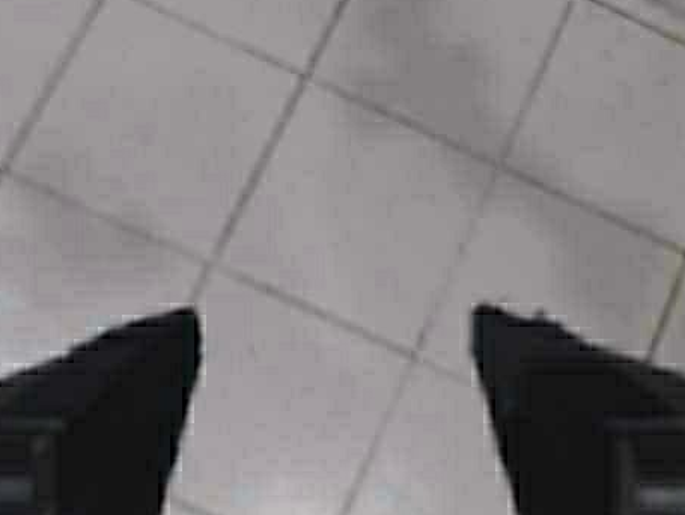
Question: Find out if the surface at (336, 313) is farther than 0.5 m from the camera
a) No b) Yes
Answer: b

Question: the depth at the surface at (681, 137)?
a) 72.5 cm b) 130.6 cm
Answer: b

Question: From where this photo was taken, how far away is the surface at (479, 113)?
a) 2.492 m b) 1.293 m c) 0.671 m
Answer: b

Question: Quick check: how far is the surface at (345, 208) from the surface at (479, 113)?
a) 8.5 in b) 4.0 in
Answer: a

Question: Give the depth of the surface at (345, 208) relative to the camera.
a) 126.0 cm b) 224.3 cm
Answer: a

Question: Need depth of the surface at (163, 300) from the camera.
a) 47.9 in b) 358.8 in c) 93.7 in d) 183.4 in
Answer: a

